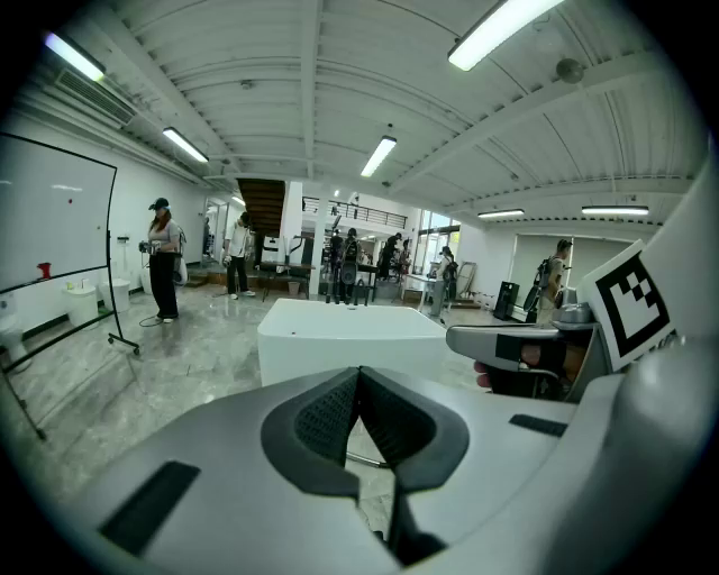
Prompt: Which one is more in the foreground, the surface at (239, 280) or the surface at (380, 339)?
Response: surface at (380, 339)

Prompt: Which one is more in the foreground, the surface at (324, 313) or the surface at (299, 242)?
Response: surface at (324, 313)

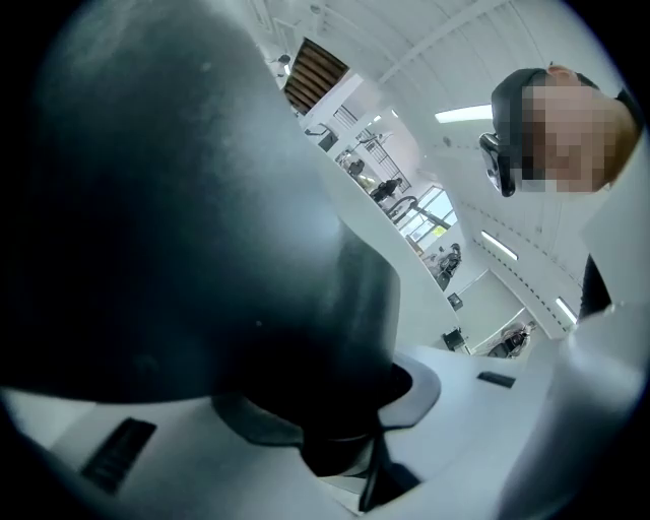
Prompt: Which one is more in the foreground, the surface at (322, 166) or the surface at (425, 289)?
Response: surface at (425, 289)

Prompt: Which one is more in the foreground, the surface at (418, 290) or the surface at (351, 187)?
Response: surface at (418, 290)

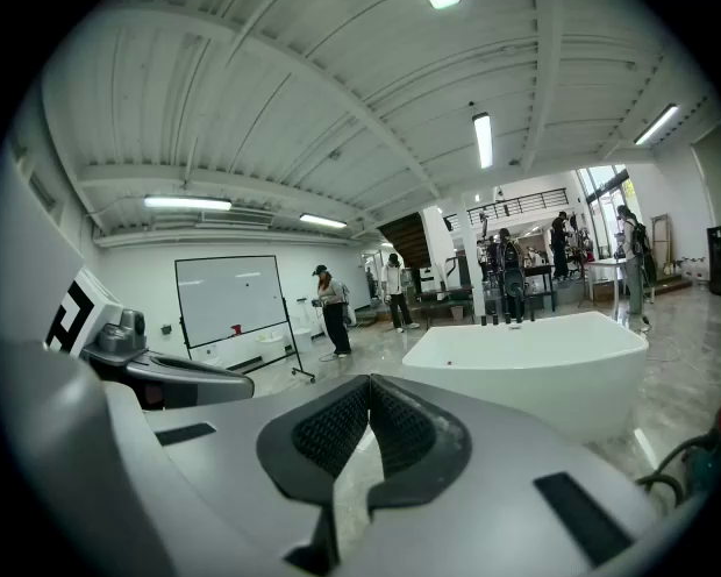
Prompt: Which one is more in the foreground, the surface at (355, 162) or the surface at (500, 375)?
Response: surface at (500, 375)

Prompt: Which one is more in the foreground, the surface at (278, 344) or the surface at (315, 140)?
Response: surface at (315, 140)

